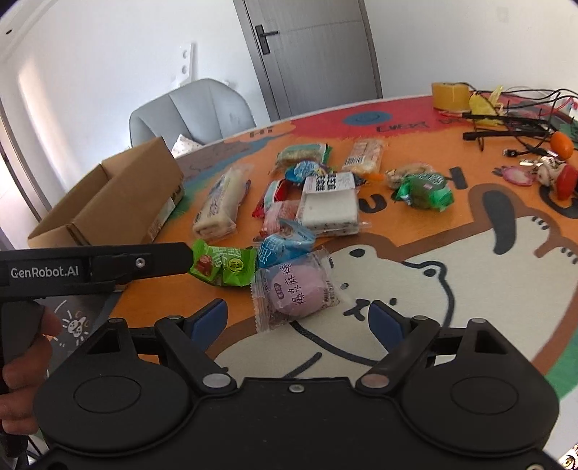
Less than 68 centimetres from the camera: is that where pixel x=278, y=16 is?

No

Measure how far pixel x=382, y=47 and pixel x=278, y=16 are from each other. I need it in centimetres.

I get 73.9 centimetres.

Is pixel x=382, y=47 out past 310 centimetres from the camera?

No

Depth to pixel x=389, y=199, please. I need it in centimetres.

I'd estimate 25.8 centimetres.

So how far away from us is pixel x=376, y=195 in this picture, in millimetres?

It's roughly 268 millimetres from the lens.

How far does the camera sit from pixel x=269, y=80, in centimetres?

168.6 centimetres or so.

